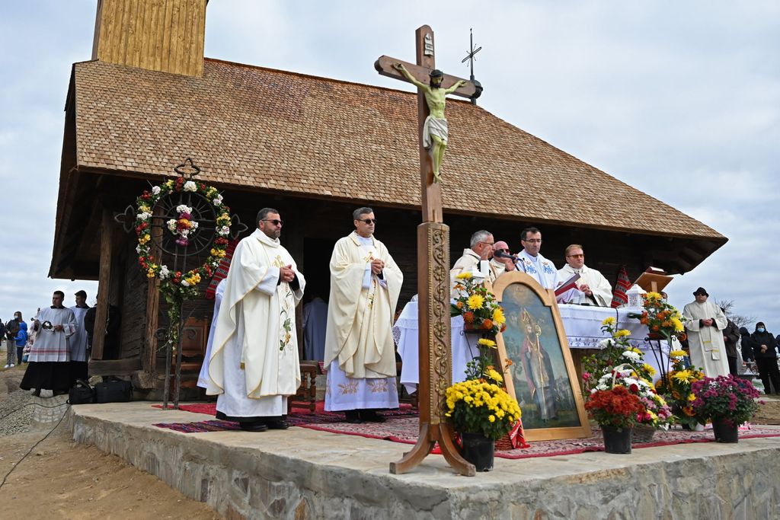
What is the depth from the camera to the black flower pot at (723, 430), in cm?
508.6
